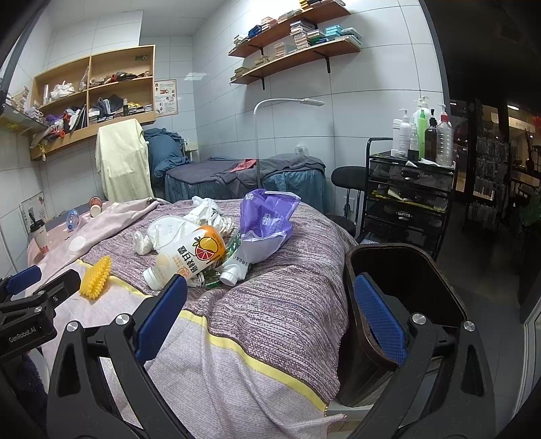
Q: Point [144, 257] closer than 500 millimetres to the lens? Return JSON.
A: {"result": true}
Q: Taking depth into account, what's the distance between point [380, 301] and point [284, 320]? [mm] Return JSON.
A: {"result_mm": 152}
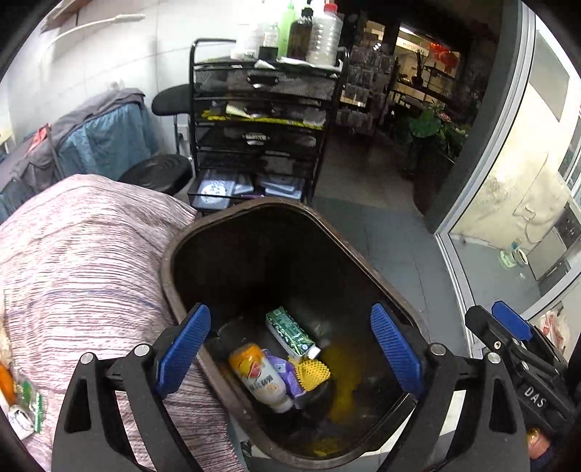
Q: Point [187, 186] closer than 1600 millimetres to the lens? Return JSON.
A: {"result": true}
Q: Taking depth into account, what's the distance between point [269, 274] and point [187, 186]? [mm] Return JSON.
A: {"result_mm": 530}
